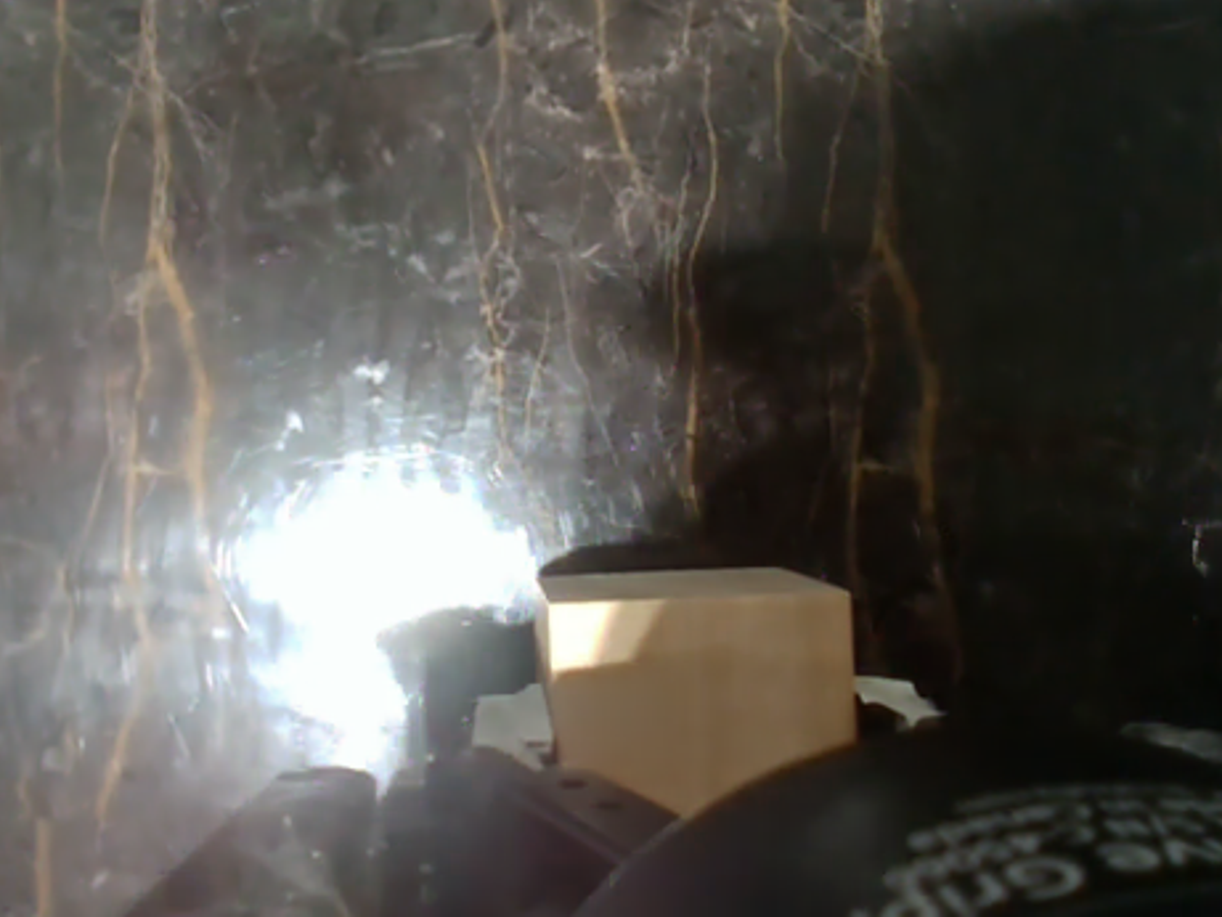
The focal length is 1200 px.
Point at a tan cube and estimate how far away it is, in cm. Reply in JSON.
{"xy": [701, 669], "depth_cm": 18.1}
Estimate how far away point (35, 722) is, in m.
0.247
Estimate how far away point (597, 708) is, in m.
0.181
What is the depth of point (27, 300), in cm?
24.8
